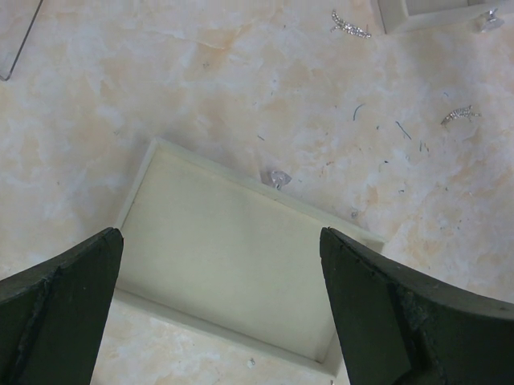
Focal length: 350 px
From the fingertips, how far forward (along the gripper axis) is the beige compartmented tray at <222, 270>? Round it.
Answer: 6 centimetres
